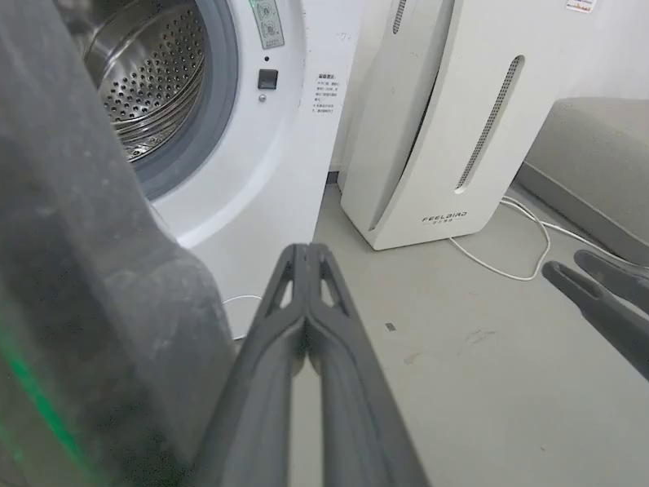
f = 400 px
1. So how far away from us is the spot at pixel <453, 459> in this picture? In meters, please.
It's 0.643 meters away.
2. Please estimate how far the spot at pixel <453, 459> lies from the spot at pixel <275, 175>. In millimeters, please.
My estimate is 527 millimeters.
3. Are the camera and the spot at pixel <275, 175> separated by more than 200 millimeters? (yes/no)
Yes
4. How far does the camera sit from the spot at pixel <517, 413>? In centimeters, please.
73.1 centimeters or so.
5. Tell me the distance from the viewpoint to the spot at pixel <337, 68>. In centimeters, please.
Approximately 44.8 centimeters.
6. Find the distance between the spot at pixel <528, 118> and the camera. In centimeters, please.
Roughly 87.2 centimeters from the viewpoint.
